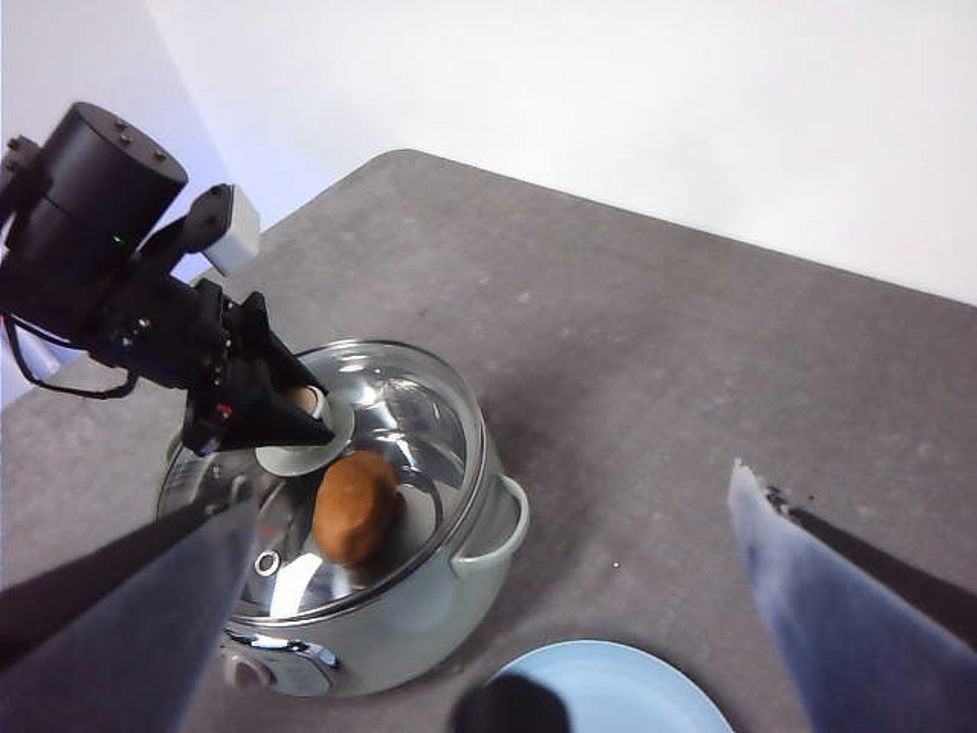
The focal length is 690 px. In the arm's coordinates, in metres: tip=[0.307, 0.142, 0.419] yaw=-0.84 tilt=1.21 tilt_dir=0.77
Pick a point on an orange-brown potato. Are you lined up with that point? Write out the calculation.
Orange-brown potato: pixel (357, 507)
Going straight down, the gripper lands: below the picture
Error right in the picture ≈ -0.134 m
Error up in the picture ≈ 0.225 m
Picture right, in the arm's axes = (cos(yaw), sin(yaw)) = (cos(-0.84), sin(-0.84)) = (0.667, -0.745)
Picture up, in the arm's axes = (-sin(yaw), cos(yaw)) = (0.745, 0.667)
Move = error right × picture right + error up × picture up = -0.134 × (0.667, -0.745) + 0.225 × (0.745, 0.667) = (0.078, 0.250) m
Target = tip + move = (0.307, 0.142) + (0.078, 0.250) = (0.385, 0.392) m
Length of the move = √(0.078² + 0.250²) = 0.262 m
Lined up (within 0.02 m)? 0.262 ≥ 0.02, so no
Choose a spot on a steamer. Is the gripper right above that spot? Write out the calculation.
Steamer: pixel (434, 603)
Going straight down, the gripper lands: below the picture
Error right in the picture ≈ -0.073 m
Error up in the picture ≈ 0.150 m
Picture right, in the arm's axes = (cos(yaw), sin(yaw)) = (cos(-0.84), sin(-0.84)) = (0.667, -0.745)
Picture up, in the arm's axes = (-sin(yaw), cos(yaw)) = (0.745, 0.667)
Move = error right × picture right + error up × picture up = -0.073 × (0.667, -0.745) + 0.150 × (0.745, 0.667) = (0.063, 0.154) m
Target = tip + move = (0.307, 0.142) + (0.063, 0.154) = (0.370, 0.296) m
Length of the move = √(0.063² + 0.154²) = 0.166 m
Lined up (within 0.02 m)? 0.166 ≥ 0.02, so no
